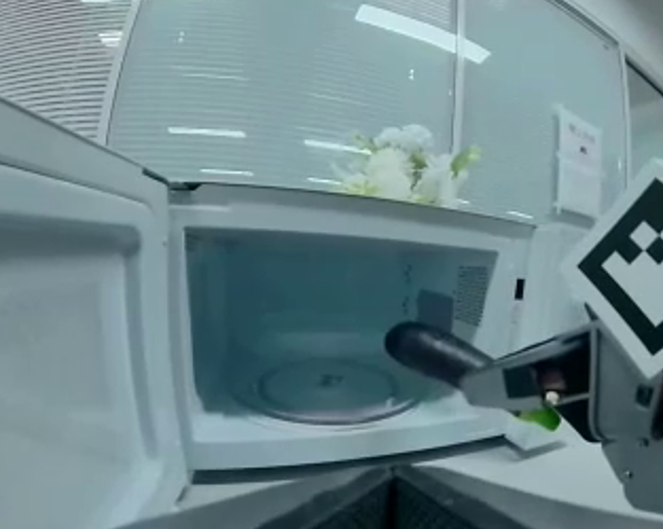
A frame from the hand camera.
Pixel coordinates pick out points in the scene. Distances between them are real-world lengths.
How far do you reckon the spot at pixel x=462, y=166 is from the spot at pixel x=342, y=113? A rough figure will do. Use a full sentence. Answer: In the real scene, the spot at pixel x=462, y=166 and the spot at pixel x=342, y=113 are separated by 71 cm, point to point.
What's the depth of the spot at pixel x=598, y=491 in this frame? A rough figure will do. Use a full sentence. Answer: The spot at pixel x=598, y=491 appears at a camera distance of 19 cm.
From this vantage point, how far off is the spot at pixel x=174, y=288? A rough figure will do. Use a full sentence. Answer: Relative to the camera, the spot at pixel x=174, y=288 sits at a depth of 23 cm.
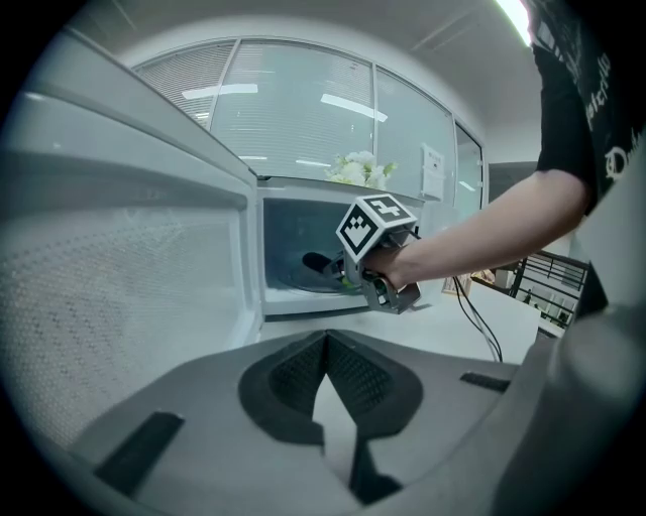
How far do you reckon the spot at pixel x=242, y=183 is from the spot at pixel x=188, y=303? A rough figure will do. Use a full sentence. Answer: In the real scene, the spot at pixel x=242, y=183 and the spot at pixel x=188, y=303 are separated by 13 cm, point to point.
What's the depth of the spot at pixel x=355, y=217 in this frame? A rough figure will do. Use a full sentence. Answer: The spot at pixel x=355, y=217 appears at a camera distance of 20 cm.
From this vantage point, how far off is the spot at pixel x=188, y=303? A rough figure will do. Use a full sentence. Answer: Relative to the camera, the spot at pixel x=188, y=303 sits at a depth of 8 cm.
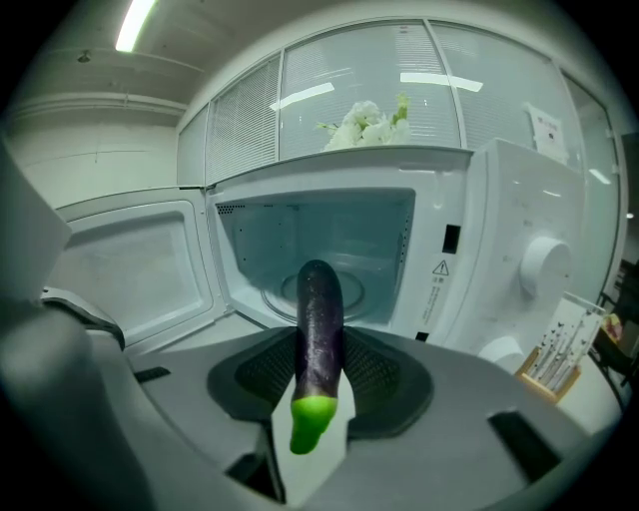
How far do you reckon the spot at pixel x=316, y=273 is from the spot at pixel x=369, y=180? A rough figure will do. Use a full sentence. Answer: In the real scene, the spot at pixel x=316, y=273 and the spot at pixel x=369, y=180 are separated by 9 cm, point to point.
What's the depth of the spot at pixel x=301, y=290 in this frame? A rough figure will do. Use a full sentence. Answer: The spot at pixel x=301, y=290 appears at a camera distance of 12 cm.
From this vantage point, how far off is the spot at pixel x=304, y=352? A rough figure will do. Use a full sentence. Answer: Relative to the camera, the spot at pixel x=304, y=352 sits at a depth of 9 cm.
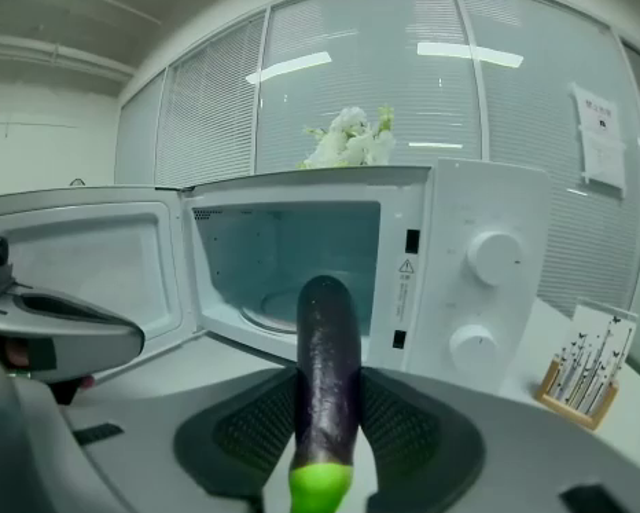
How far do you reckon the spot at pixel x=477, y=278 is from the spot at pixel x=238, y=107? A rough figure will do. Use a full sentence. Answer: In the real scene, the spot at pixel x=477, y=278 and the spot at pixel x=238, y=107 are separated by 139 cm, point to point.
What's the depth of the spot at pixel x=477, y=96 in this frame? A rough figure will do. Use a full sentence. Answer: The spot at pixel x=477, y=96 appears at a camera distance of 61 cm.
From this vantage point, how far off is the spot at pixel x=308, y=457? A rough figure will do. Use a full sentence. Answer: Relative to the camera, the spot at pixel x=308, y=457 sits at a depth of 7 cm.
